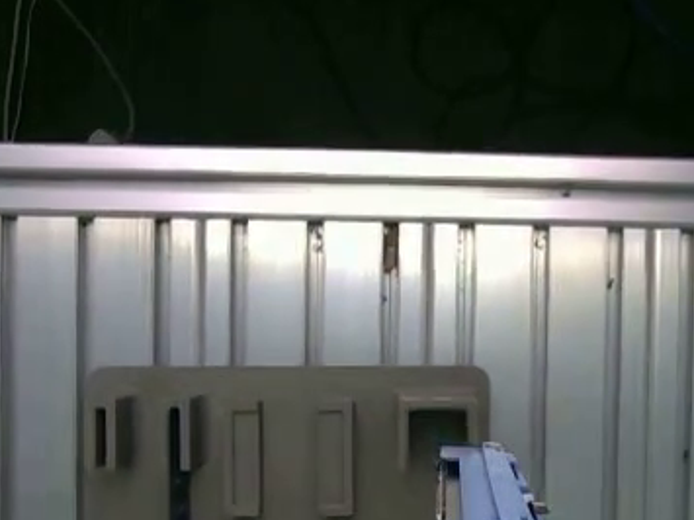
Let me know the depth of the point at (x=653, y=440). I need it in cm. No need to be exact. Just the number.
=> 40
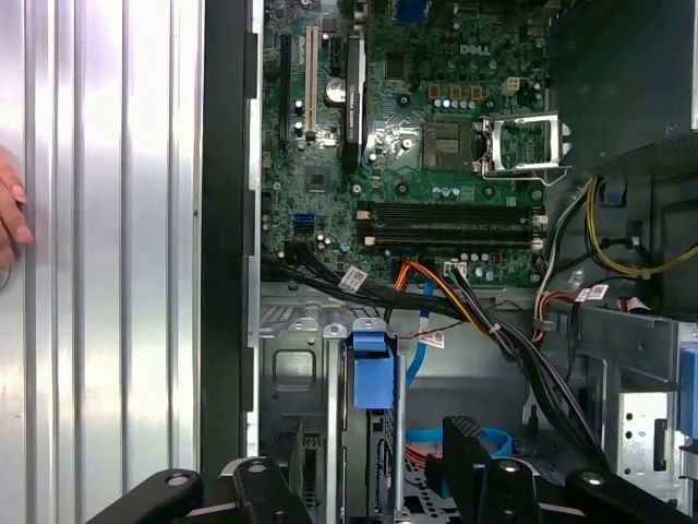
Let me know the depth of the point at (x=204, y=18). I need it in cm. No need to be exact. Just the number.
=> 20
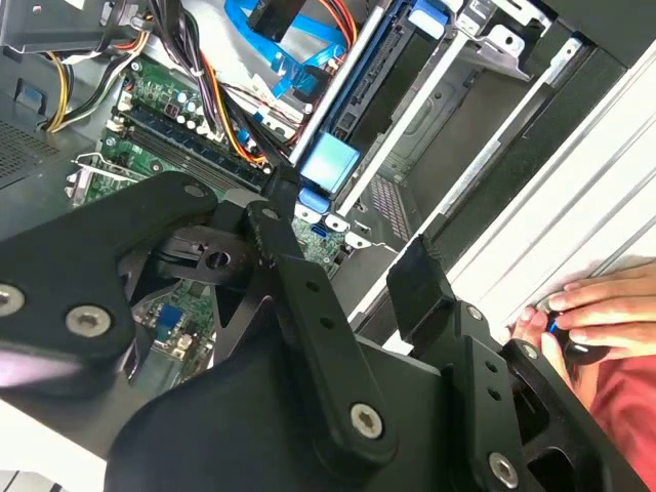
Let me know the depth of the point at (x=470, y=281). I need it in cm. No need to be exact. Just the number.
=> 43
